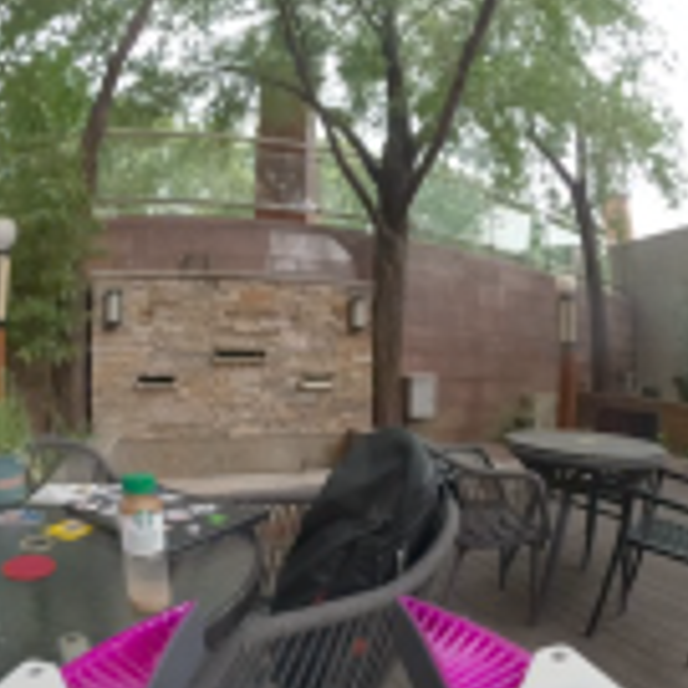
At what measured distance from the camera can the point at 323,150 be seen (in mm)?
4439

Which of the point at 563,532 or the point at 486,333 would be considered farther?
the point at 486,333

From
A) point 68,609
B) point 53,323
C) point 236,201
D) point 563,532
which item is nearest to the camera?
point 68,609

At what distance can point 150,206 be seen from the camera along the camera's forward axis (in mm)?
3617

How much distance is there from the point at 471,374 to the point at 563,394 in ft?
3.825

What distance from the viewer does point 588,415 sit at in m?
4.597

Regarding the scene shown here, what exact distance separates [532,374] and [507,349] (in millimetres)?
622

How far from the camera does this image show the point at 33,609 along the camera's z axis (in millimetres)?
358

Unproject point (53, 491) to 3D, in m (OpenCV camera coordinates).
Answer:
(-0.690, 0.326, 0.856)

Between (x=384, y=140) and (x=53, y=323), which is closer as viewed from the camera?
(x=53, y=323)

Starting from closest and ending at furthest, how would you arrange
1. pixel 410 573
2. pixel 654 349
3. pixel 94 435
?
pixel 410 573 < pixel 94 435 < pixel 654 349

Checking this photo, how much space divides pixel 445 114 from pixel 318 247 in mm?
1795

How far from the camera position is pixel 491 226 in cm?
540.1

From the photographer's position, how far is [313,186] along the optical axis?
4.352 meters

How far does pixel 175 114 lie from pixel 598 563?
492.0cm

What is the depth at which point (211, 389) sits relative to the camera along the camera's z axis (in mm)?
3649

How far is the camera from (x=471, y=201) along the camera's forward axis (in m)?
5.251

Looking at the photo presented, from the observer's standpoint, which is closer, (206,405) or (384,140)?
(206,405)

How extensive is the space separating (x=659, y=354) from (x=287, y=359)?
6394mm

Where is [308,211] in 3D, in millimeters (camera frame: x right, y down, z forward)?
(-325, -1335, 4319)

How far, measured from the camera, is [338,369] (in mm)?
4198

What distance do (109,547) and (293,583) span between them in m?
0.326

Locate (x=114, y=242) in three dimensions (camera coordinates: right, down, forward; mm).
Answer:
(-1907, -956, 3407)
